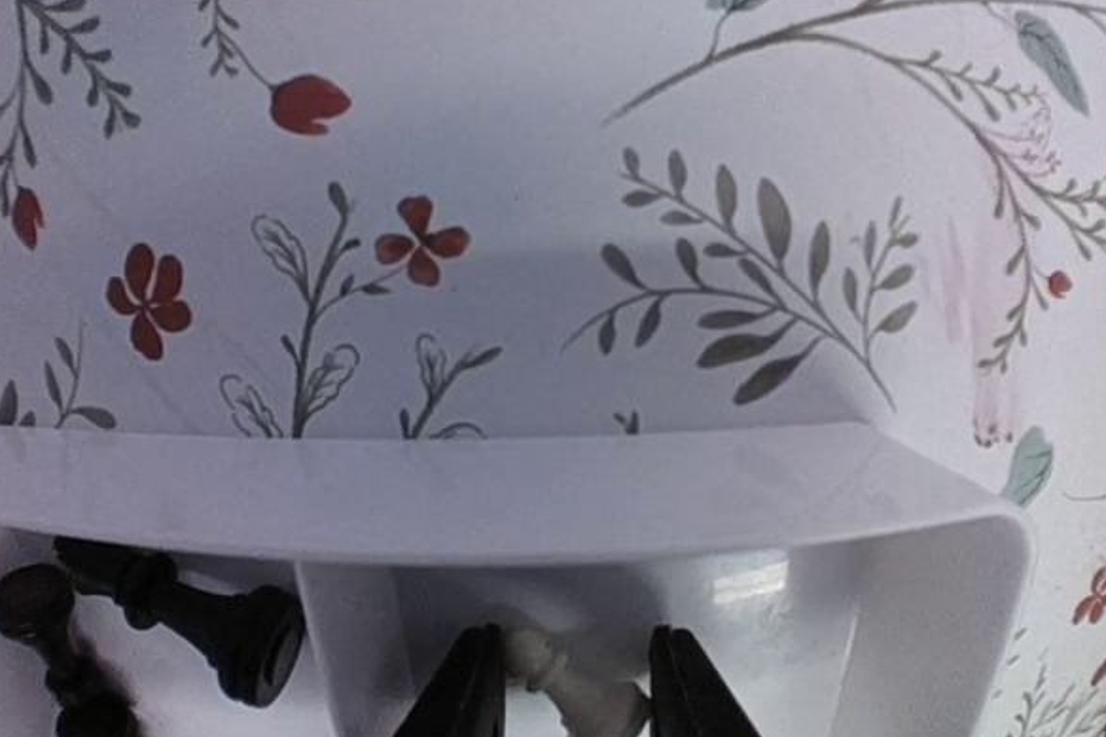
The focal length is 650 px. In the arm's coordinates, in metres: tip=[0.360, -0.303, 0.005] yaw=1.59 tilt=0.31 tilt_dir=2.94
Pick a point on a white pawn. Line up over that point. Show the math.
White pawn: pixel (605, 715)
Spot straight below the gripper: (577, 654)
Error right in the picture ~ 0.004 m
Error up in the picture ~ -0.008 m
Picture right, in the arm's axes = (cos(yaw), sin(yaw)) = (cos(1.59), sin(1.59)) = (-0.019, 1.000)
Picture up, in the arm's axes = (-sin(yaw), cos(yaw)) = (-1.000, -0.019)
Move = error right * picture right + error up * picture up = 0.004 * (-0.019, 1.000) + (-0.008) * (-1.000, -0.019) = (0.008, 0.004) m
Goal = tip + move = (0.360, -0.303) + (0.008, 0.004) = (0.368, -0.299) m
Length of the move = sqrt(0.008**2 + 0.004**2) = 0.009 m
Lined up before the move (within 0.02 m)? 0.009 < 0.02, so yes
